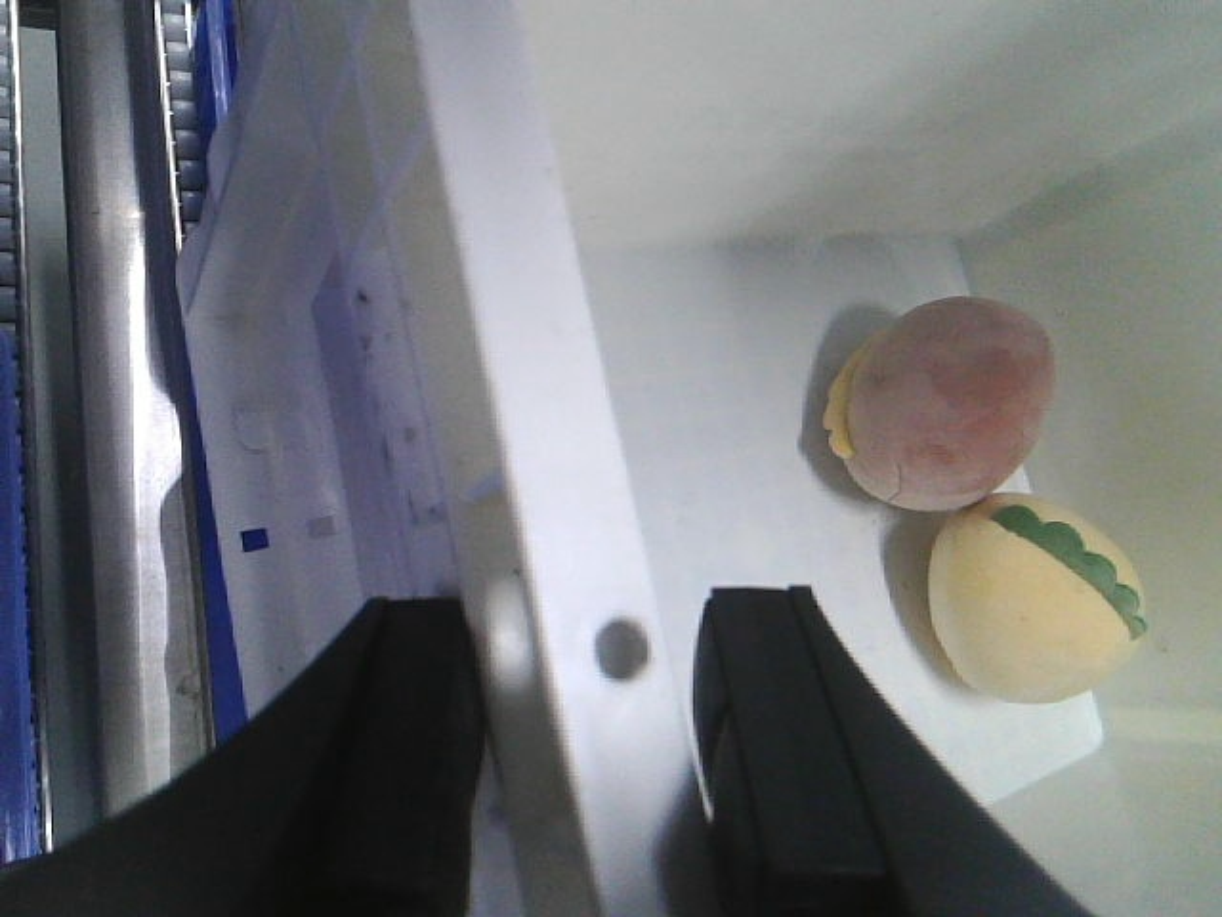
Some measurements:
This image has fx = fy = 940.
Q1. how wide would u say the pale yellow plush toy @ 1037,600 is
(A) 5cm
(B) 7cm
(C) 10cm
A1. (B) 7cm

